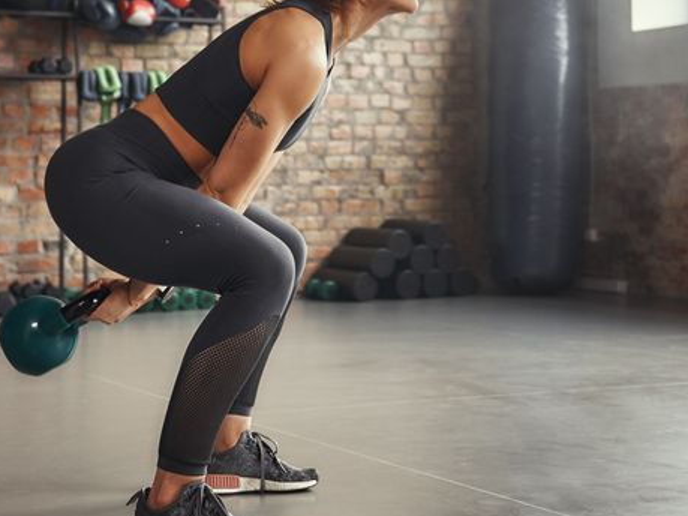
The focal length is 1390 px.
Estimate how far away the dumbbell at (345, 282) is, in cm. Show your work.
Edges: (312, 278), (378, 286)
Physical span ≈ 38.8 cm
Span in the image = √((378 − 312)² + (286 − 278)²) = 66 px
Distance = focal length × physical span ÷ span in the image = 1390 × 38.8 ÷ 66 = 817.2 cm
